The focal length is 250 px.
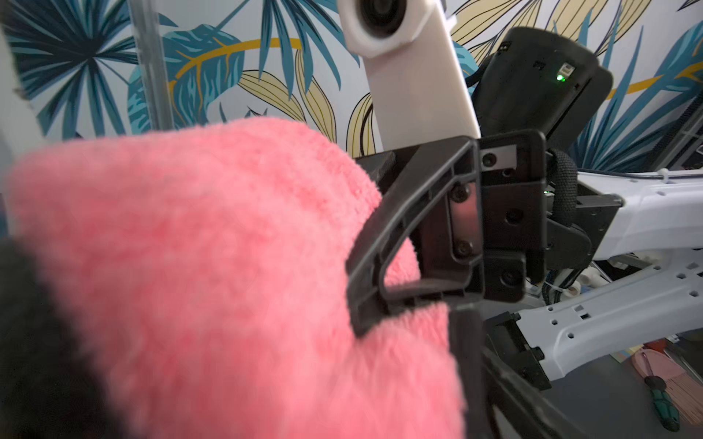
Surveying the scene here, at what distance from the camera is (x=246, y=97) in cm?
55.1

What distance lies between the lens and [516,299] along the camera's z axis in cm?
10.6

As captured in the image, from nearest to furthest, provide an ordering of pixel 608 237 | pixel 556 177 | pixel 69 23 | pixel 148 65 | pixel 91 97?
pixel 556 177, pixel 608 237, pixel 69 23, pixel 91 97, pixel 148 65

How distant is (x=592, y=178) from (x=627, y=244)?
0.055m

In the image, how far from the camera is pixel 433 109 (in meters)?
0.111

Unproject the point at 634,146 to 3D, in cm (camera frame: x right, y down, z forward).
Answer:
(52.9, -12.6, 45.7)

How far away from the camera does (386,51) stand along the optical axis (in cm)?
10.5

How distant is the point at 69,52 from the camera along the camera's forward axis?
16.57 inches

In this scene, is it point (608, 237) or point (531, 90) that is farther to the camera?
point (608, 237)

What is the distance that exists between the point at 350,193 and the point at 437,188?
0.116 ft

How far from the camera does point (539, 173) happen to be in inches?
4.05

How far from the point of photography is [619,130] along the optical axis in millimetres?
449

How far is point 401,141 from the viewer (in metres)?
0.121

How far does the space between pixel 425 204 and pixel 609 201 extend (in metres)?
0.193

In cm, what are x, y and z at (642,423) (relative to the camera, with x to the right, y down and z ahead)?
(48.4, 32.0, 40.8)

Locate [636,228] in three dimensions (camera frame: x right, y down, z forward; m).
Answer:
(0.222, 0.007, 0.190)

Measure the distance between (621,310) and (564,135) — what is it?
0.746 ft

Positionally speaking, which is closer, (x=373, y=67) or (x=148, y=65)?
(x=373, y=67)

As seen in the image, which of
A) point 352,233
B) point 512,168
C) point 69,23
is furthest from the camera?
point 69,23

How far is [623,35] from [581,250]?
449 mm

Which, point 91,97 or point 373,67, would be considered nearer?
point 373,67

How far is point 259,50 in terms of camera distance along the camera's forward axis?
19.73 inches

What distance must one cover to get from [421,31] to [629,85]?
562mm
